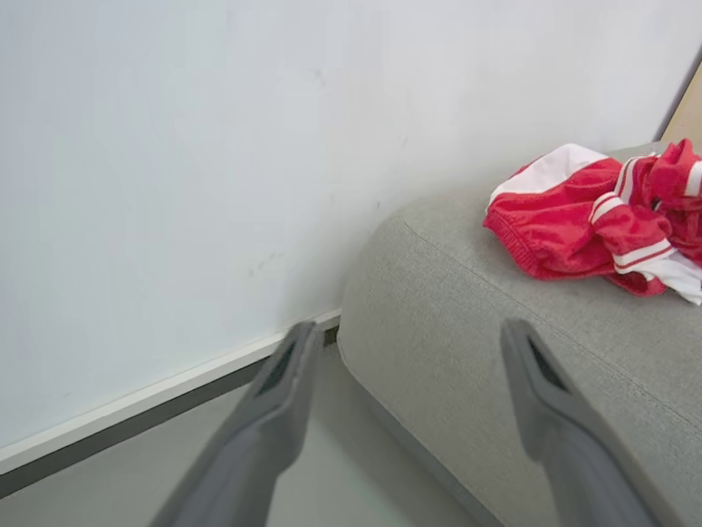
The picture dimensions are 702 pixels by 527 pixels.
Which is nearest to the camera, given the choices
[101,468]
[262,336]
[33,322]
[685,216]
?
[685,216]

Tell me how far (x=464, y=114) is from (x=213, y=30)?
0.412m

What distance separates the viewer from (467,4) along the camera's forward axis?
58.4cm

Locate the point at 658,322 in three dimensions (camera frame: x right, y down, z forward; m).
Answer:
(0.274, 0.052, 0.359)

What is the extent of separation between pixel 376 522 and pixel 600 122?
1.024 m

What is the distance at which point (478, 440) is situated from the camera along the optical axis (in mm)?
425

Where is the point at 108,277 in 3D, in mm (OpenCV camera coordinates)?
(-241, 15, 462)

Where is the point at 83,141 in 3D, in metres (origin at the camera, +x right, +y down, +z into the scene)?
(-0.219, -0.099, 0.389)

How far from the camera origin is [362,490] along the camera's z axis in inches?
21.81

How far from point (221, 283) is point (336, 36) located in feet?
1.020

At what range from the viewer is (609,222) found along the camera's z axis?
1.254ft

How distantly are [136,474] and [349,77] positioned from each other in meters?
0.536

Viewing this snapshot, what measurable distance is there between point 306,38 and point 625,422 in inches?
18.42

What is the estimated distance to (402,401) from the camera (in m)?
0.508

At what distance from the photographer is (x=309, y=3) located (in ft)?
1.483

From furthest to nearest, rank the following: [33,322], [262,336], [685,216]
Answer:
[262,336]
[33,322]
[685,216]

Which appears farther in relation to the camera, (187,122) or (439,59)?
(439,59)

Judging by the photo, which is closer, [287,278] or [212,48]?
[212,48]

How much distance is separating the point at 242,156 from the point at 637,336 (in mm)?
426

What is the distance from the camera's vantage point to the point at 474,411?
0.422 metres

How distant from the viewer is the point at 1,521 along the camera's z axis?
1.551 feet

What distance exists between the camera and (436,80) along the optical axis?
0.619 m

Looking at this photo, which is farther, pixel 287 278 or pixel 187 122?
pixel 287 278
